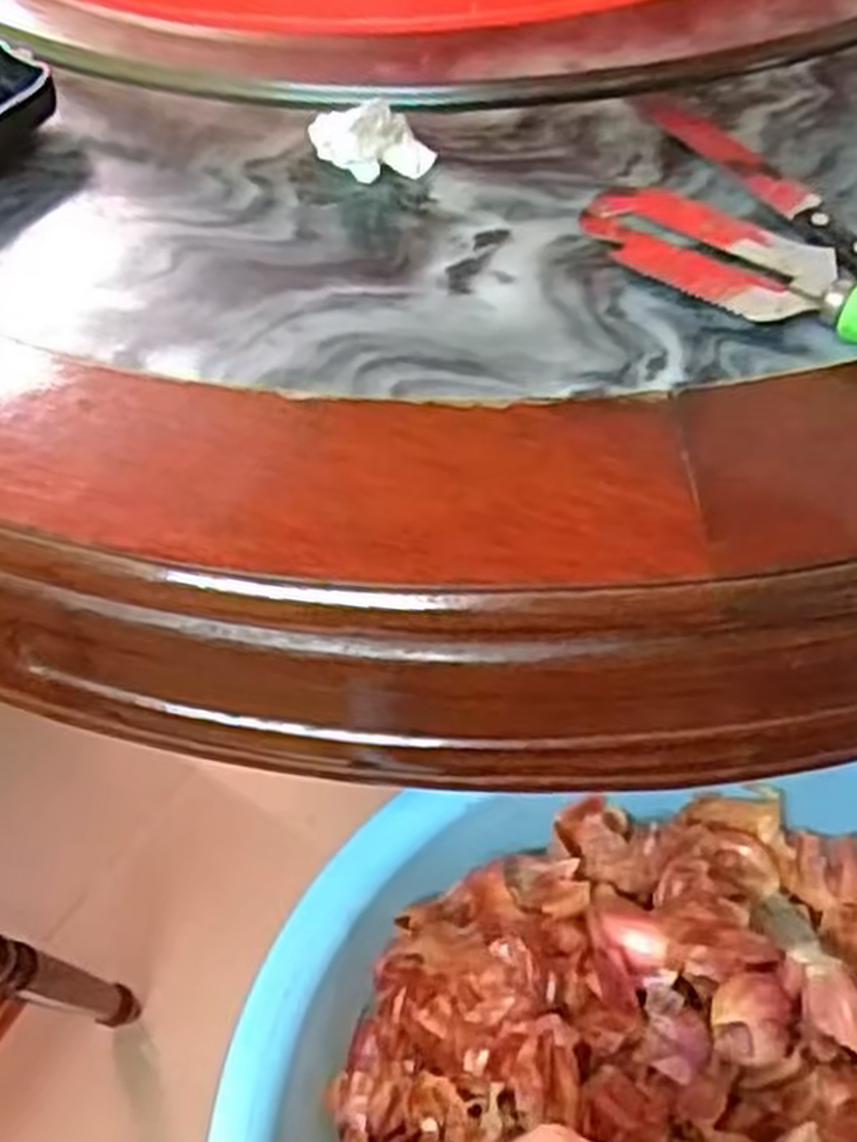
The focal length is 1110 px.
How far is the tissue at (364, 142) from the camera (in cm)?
44.4
